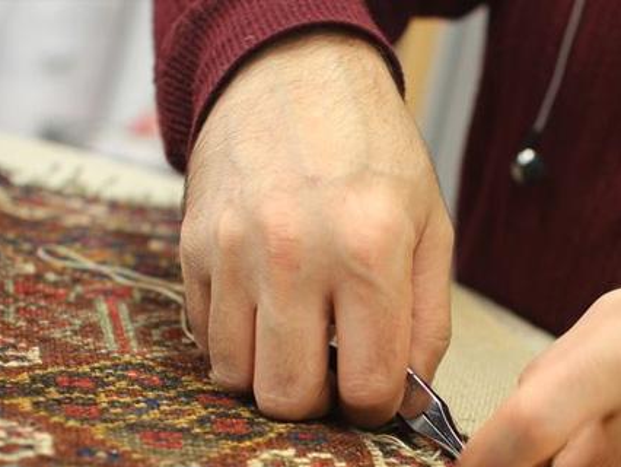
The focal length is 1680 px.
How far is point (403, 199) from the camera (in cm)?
49.2
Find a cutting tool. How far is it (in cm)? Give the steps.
Pixel: (423, 412)
Edges: (334, 340), (464, 445)
Size in the image = √((464 - 334)² + (445 - 340)²) = 167 px
Real size ≈ 5.0 cm
Distance = focal length × real size / size in the image = 1680 × 5.0 / 167 = 50.3 cm
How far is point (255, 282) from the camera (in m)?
0.49
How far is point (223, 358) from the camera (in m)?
0.51
